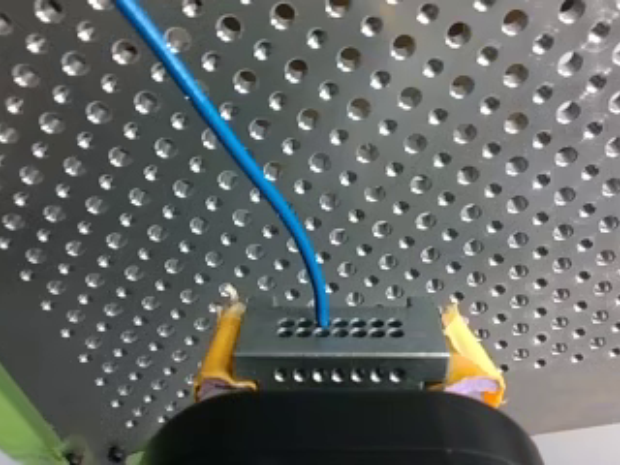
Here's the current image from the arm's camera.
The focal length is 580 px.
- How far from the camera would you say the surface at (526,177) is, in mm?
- 249 millimetres
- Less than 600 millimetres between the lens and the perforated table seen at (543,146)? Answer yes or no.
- Yes
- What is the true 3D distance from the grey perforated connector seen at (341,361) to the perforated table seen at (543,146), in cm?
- 17 centimetres
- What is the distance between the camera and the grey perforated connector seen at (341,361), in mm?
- 106 millimetres
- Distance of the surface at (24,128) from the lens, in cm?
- 24 centimetres
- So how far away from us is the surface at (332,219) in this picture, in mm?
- 264 millimetres
